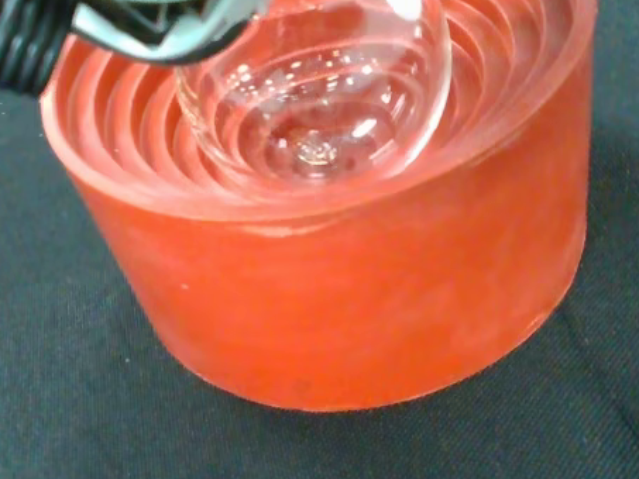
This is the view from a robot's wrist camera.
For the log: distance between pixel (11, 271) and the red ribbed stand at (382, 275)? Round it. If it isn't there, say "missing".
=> 11 cm
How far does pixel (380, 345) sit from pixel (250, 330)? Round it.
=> 2 cm
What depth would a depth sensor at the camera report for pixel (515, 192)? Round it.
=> 13 cm
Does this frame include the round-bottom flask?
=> yep
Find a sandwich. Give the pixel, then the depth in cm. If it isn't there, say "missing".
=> missing
